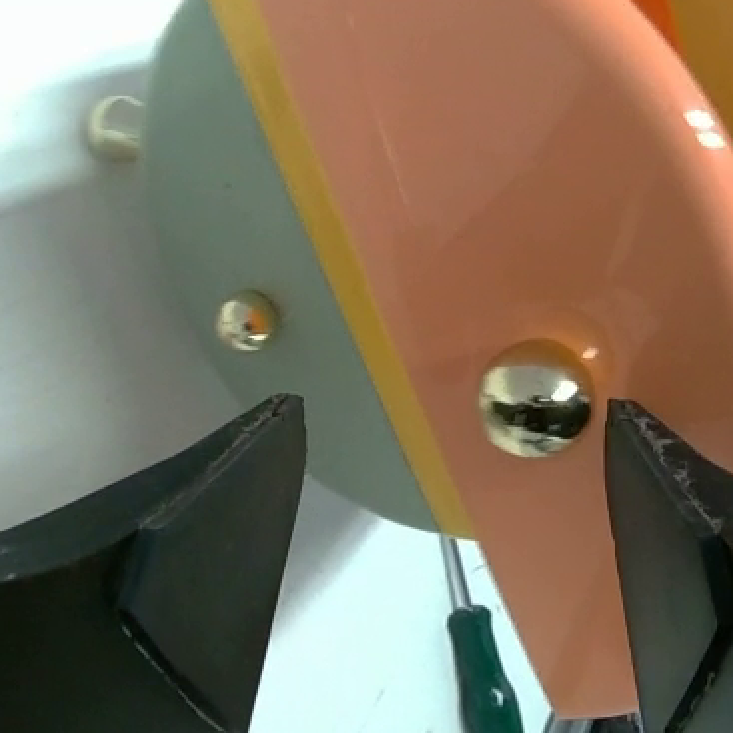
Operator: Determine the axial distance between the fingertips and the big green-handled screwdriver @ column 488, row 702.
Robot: About 0.038 meters, forward only.
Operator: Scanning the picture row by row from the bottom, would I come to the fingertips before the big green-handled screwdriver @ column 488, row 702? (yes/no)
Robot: No.
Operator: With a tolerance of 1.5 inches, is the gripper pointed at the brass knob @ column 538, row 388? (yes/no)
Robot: Yes.
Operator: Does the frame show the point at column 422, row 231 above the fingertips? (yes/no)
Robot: Yes.
